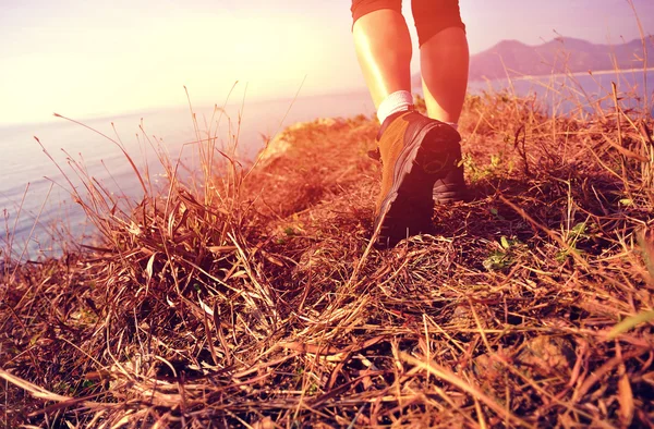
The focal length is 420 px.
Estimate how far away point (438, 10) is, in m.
1.002
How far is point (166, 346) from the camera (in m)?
0.736
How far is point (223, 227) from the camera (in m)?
0.877
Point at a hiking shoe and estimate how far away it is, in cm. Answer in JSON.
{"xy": [414, 174], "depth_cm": 77.3}
